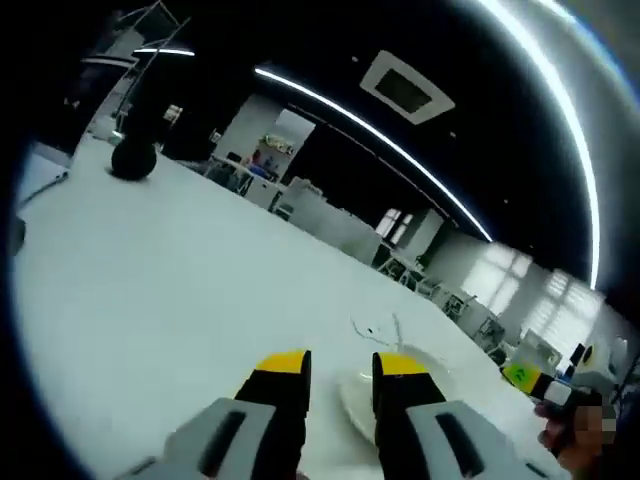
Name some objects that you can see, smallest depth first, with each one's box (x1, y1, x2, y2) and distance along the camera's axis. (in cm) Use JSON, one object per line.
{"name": "white plate", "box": [339, 345, 460, 443], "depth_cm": 20.6}
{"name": "ceiling air conditioner", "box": [360, 50, 455, 125], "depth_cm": 163.1}

